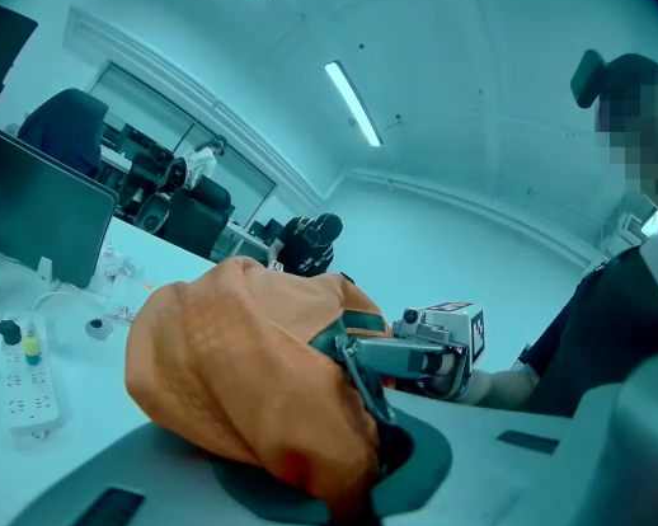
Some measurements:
The camera is separated from the point at (x=457, y=287) by 1.95 m.
Of the point at (x=263, y=196) and the point at (x=172, y=141), the one nearer the lens is the point at (x=172, y=141).
Of the point at (x=333, y=231) and the point at (x=429, y=329), nearest the camera position is the point at (x=429, y=329).
The segment joining the point at (x=333, y=231) and the point at (x=457, y=287) has a length of 1.72 m.
Along the camera's viewing axis, the point at (x=388, y=149) is 2.76 m out.
The straight-line distance between the point at (x=172, y=141) and the point at (x=388, y=149) is 3.31 m.
The point at (x=449, y=184) sits 2.43 m from the camera.
